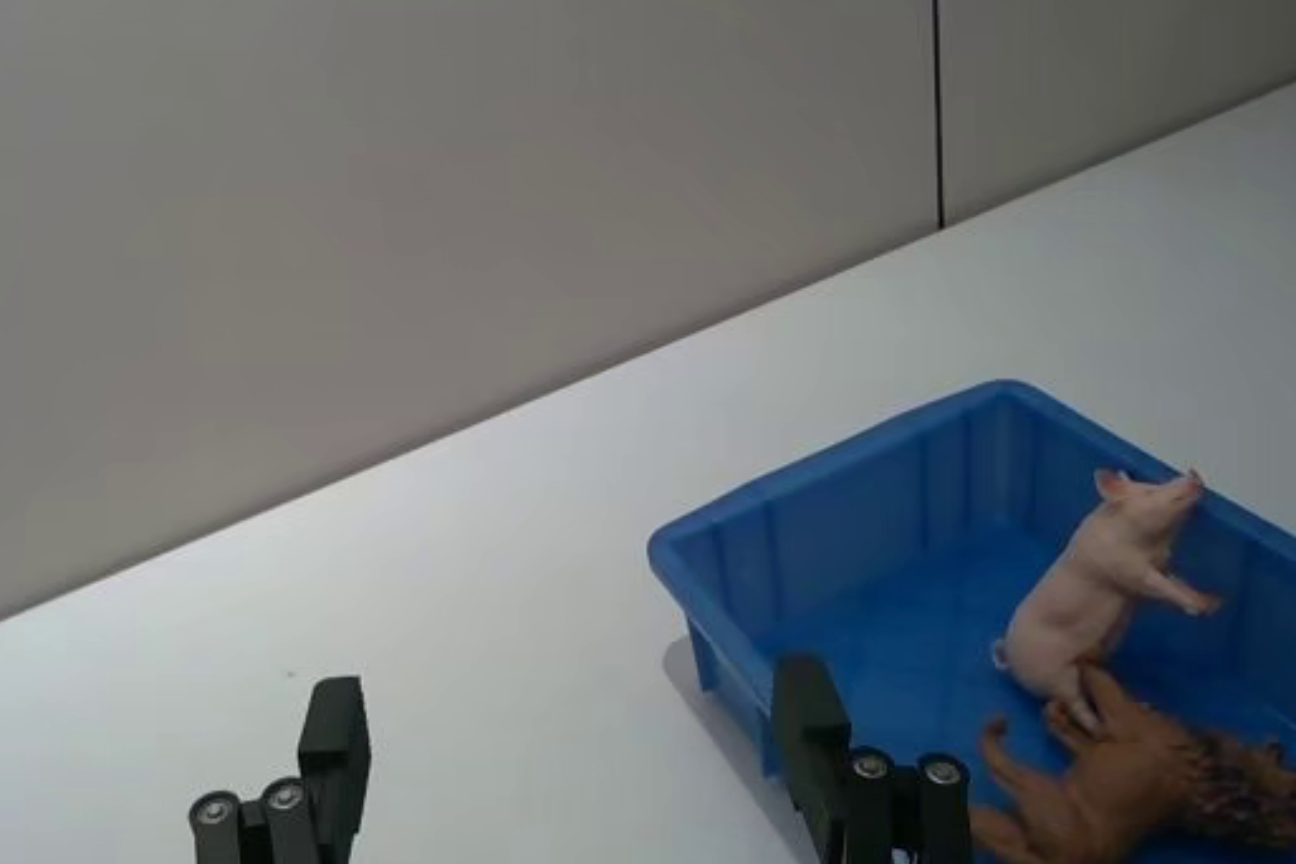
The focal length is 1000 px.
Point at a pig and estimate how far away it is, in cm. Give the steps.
Location: (1074, 617)
Edge pixels: (1061, 701), (1196, 472)
Span in pixels = sqrt((1196 - 1061)**2 + (701 - 472)**2) = 266 px
Real span ~ 9.1 cm
Distance = focal length * real span / span in pixels = 1000 * 9.1 / 266 = 34.2 cm
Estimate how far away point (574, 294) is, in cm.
61.1
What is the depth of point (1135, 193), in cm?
66.3
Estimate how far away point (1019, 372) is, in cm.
53.7
